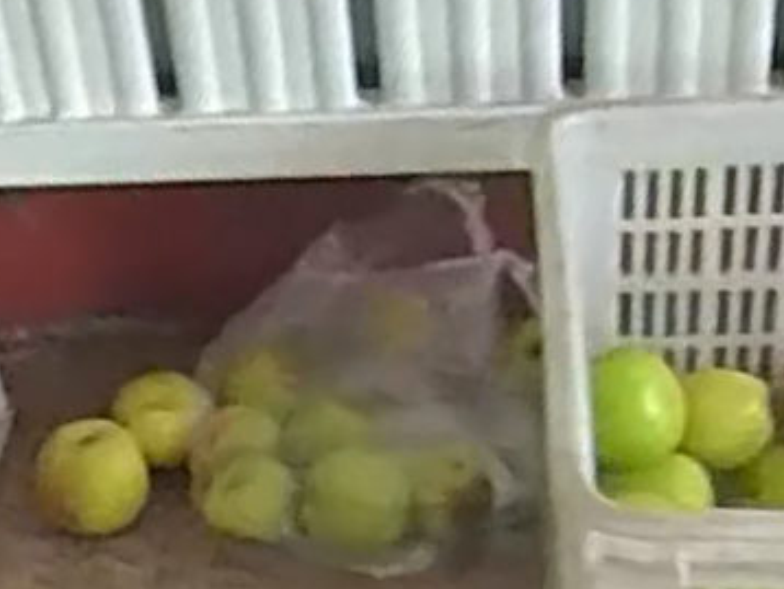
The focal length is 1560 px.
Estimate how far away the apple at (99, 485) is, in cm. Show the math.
Endpoints: (92, 418), (92, 538)
Physical span ~ 8.0 cm
Span in the image = 538 - 418 = 120 px
Depth = focal length * physical span / span in the image = 1560 * 8.0 / 120 = 104.0 cm
